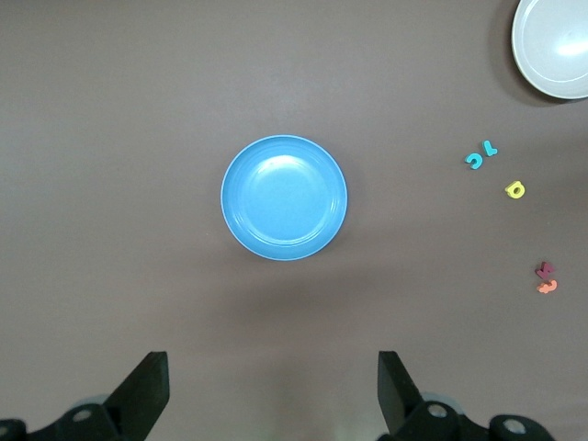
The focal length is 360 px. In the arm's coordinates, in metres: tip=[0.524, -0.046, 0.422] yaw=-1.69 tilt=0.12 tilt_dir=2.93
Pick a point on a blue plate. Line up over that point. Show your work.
Blue plate: at (285, 190)
Spot straight below the gripper: (293, 208)
Error right in the image ~ -0.012 m
Error up in the image ~ 0.030 m
Image right, in the arm's axes = (cos(yaw), sin(yaw)) = (cos(-1.69), sin(-1.69)) = (-0.119, -0.993)
Image up, in the arm's axes = (-sin(yaw), cos(yaw)) = (0.993, -0.119)
Move = error right * image right + error up * image up = -0.012 * (-0.119, -0.993) + 0.030 * (0.993, -0.119) = (0.031, 0.008) m
Goal = tip + move = (0.524, -0.046) + (0.031, 0.008) = (0.555, -0.038) m
Length of the move = sqrt(0.031**2 + 0.008**2) = 0.032 m
Lined up already (within 0.02 m)? 0.032 >= 0.02, so no
